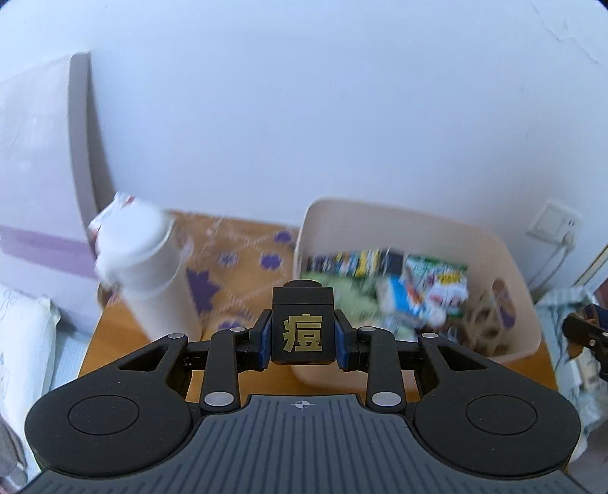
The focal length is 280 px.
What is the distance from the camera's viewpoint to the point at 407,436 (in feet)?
0.158

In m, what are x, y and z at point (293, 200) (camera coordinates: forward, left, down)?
(0.436, 0.020, -0.087)

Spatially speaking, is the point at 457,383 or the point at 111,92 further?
the point at 111,92

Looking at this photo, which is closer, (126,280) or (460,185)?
(126,280)

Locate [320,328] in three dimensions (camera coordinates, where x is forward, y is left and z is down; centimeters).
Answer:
(12.4, -0.6, 3.3)

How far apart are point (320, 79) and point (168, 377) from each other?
13.93 inches

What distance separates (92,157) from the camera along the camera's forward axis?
0.368m

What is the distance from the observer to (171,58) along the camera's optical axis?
0.274 m

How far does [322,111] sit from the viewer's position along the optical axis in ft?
1.106

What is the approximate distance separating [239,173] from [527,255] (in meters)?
0.609

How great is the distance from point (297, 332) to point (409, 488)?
0.092 meters

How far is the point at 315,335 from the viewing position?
12.3 centimetres

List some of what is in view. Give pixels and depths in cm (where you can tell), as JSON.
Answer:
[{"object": "white tumbler", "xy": [152, 273], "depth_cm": 18.5}, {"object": "black cube", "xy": [302, 327], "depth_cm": 12.5}, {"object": "wooden table", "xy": [110, 334], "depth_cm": 29.4}, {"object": "patterned mat", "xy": [235, 262]}, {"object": "beige container", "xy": [490, 239], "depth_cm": 36.3}]

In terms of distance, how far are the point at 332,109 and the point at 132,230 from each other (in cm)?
28.4

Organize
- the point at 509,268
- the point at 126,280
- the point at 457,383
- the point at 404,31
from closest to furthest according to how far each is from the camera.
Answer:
the point at 457,383, the point at 126,280, the point at 404,31, the point at 509,268

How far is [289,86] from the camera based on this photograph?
0.314m

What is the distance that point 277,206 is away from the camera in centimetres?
44.3

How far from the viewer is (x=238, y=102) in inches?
13.00
